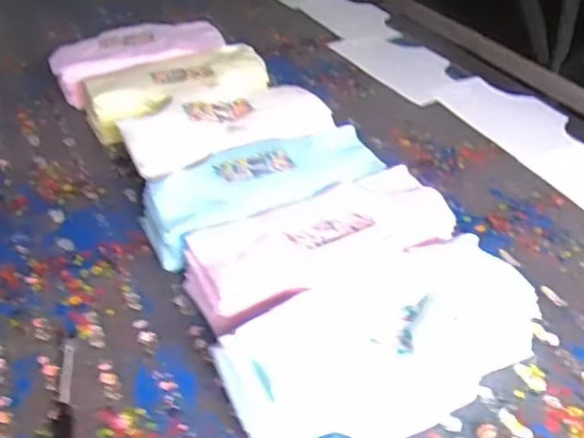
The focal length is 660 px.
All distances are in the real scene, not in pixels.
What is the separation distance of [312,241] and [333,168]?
6.31 inches

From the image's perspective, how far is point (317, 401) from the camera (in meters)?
0.59

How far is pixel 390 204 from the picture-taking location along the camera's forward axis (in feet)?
2.45

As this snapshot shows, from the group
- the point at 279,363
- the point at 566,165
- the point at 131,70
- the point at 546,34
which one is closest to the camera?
the point at 279,363

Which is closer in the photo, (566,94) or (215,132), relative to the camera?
(215,132)

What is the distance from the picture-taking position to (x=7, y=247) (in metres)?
0.82

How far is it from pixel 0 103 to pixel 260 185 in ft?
1.72

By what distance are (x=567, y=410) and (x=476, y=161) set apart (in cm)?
41.6

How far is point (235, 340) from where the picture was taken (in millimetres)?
609

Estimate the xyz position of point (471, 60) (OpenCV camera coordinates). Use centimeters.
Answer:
(32.4, -28.5, 119.3)

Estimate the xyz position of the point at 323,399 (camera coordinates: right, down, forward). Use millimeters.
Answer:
(28, 162, 593)

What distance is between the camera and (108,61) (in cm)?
106.0

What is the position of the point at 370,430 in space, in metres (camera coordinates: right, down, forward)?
(0.070, 0.190, 0.595)

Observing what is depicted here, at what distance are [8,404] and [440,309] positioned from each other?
1.386 ft

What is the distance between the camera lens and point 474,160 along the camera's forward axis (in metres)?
0.94

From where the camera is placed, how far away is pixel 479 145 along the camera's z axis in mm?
975

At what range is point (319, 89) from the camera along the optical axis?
112.5 cm

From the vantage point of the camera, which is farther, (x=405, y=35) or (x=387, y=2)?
(x=387, y=2)

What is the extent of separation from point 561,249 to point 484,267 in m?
0.17

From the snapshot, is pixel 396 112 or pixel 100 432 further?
pixel 396 112

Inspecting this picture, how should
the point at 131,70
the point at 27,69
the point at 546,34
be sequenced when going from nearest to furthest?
the point at 131,70 < the point at 27,69 < the point at 546,34

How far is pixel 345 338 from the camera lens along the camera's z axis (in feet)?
1.96

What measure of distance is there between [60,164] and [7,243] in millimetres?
177
